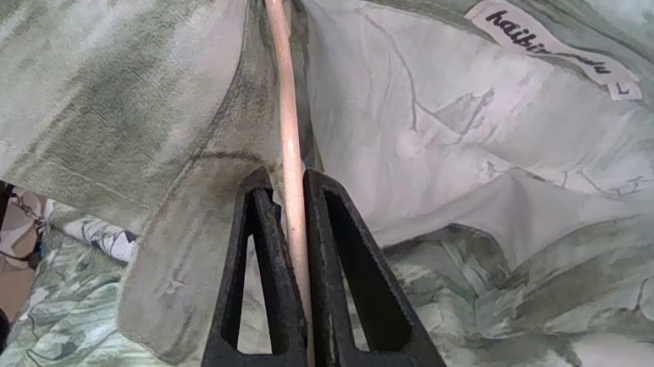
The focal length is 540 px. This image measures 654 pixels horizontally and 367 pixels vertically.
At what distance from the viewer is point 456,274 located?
0.282 m

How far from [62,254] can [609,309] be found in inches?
13.98

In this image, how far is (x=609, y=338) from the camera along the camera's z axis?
0.239 m

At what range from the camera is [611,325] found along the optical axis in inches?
9.58

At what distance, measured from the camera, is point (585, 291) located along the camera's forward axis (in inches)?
10.09

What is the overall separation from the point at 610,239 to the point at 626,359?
0.183 ft

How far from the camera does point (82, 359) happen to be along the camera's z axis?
0.999ft

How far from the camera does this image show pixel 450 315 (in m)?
0.269

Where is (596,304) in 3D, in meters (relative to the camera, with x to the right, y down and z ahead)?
(0.116, 0.053, 0.251)

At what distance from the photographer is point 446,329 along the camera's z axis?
0.264 metres

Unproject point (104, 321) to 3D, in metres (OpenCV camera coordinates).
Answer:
(-0.142, 0.088, 0.323)

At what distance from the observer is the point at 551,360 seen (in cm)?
23.9

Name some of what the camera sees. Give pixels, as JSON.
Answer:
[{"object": "hanger", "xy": [285, 115]}, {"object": "neck label", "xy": [548, 47]}]
